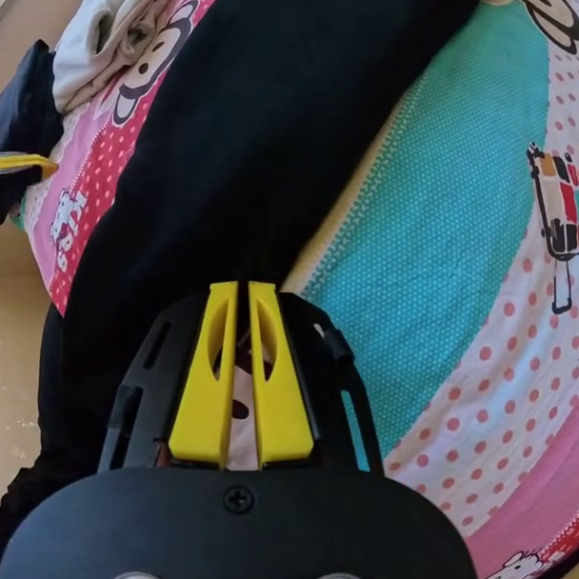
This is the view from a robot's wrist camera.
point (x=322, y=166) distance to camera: 151 millimetres
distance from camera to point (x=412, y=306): 152 millimetres
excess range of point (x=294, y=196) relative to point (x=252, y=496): 111 millimetres
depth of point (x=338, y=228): 164 millimetres
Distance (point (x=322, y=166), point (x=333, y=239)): 45 millimetres
